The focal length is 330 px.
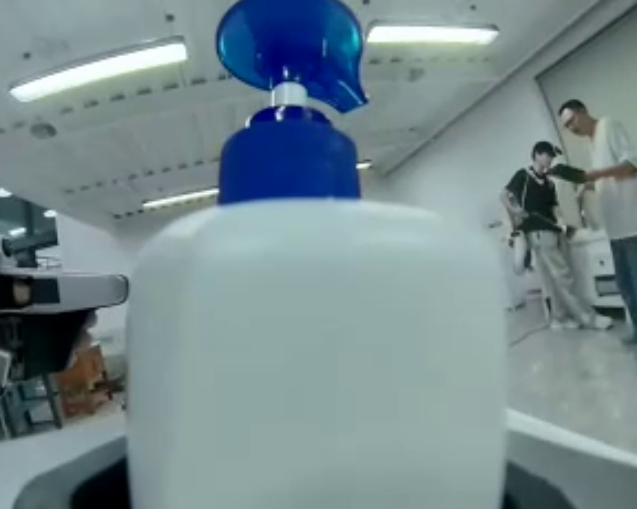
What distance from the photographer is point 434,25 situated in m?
2.025

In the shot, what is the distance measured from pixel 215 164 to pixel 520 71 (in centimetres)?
406.1

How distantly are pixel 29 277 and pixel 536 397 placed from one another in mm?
2386

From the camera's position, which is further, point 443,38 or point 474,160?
point 474,160

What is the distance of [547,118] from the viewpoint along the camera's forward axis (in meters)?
3.114

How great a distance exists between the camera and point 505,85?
3492 millimetres

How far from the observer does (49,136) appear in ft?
6.458

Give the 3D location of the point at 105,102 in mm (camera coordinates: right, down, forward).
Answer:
(-1835, -1323, 2407)

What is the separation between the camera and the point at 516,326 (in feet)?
10.601

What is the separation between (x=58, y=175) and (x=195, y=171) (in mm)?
1879

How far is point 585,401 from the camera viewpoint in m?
1.539

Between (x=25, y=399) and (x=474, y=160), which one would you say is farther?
(x=474, y=160)

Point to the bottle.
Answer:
[315,432]

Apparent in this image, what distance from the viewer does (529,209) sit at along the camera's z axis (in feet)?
8.889

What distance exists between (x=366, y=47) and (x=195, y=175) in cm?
315.6

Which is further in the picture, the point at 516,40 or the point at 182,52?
the point at 516,40

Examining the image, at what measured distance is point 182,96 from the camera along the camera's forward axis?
8.449 ft

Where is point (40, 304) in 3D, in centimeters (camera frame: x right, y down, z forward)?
(-19.9, 3.7, 19.4)
